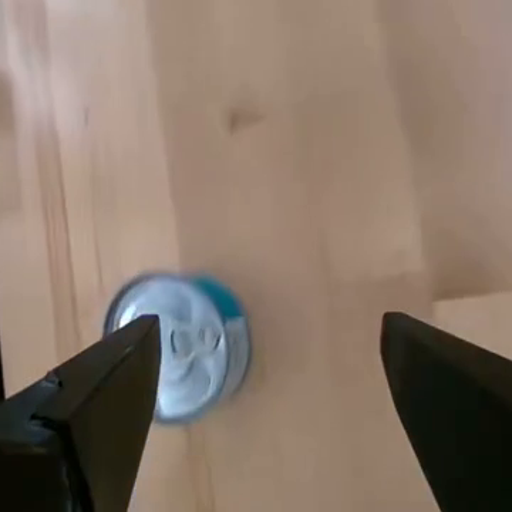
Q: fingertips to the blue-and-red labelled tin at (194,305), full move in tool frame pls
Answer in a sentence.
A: The gripper should go 1.1 inches to the left, 2.3 inches down and 5.2 inches forward.
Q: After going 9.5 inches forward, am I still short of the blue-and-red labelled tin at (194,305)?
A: no
